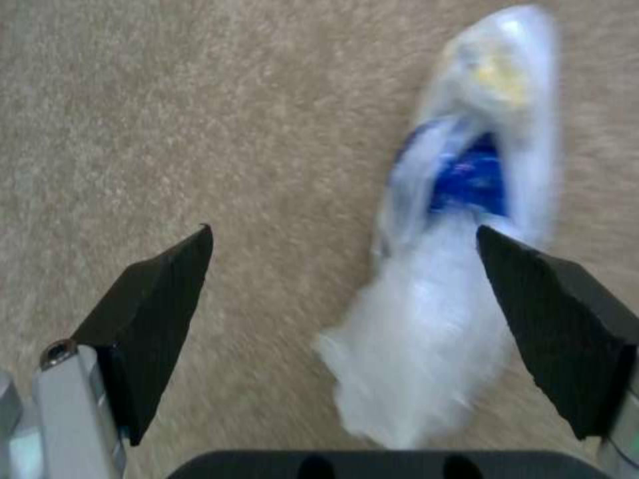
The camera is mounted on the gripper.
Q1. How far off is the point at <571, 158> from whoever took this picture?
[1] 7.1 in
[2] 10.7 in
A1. [1]

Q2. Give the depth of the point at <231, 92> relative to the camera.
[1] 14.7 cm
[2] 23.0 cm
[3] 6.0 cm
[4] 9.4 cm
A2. [2]

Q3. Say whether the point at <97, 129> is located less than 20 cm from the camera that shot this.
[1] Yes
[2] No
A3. [2]

